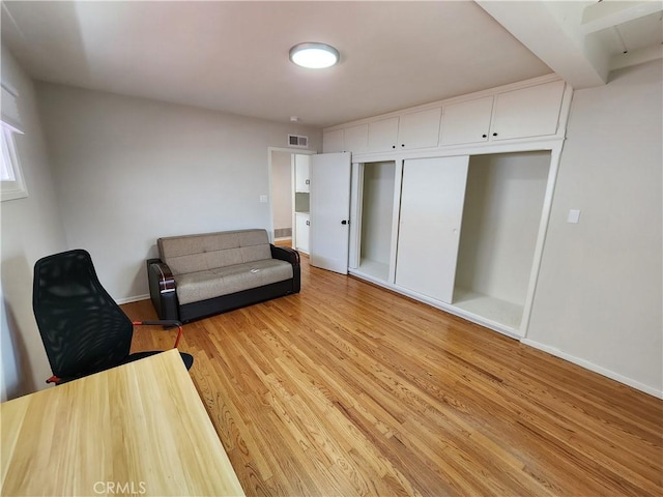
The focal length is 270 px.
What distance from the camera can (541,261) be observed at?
2.52 meters

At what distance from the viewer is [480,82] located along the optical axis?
99.2 inches

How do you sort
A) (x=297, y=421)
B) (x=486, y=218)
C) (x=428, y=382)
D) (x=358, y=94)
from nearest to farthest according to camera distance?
(x=297, y=421) < (x=428, y=382) < (x=358, y=94) < (x=486, y=218)

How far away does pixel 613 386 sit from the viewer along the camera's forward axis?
2.14 m

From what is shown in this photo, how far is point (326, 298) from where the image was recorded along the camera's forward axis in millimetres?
3666

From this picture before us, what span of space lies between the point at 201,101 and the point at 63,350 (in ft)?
9.69

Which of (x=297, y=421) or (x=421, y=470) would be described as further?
(x=297, y=421)

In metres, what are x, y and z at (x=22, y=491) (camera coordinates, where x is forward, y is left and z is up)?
(0.74, 0.83, -0.65)

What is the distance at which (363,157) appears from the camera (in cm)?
408

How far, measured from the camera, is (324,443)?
161 cm

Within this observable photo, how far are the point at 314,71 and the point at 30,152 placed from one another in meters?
2.39

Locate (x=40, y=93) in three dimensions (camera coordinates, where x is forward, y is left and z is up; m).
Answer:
(2.70, 2.86, 1.53)

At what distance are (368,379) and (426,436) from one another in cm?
57

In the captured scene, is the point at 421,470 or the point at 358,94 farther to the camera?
the point at 358,94

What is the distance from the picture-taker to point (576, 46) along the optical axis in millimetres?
1592

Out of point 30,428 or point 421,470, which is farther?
point 421,470

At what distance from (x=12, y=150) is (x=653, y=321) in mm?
4636

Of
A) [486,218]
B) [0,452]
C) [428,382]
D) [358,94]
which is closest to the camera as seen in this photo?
[0,452]

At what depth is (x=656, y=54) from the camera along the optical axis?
1853 mm

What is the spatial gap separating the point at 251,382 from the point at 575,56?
3090mm

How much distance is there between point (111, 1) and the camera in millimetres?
1479

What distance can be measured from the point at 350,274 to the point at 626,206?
328 cm

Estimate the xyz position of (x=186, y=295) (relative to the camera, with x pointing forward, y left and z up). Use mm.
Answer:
(2854, 1508, -492)
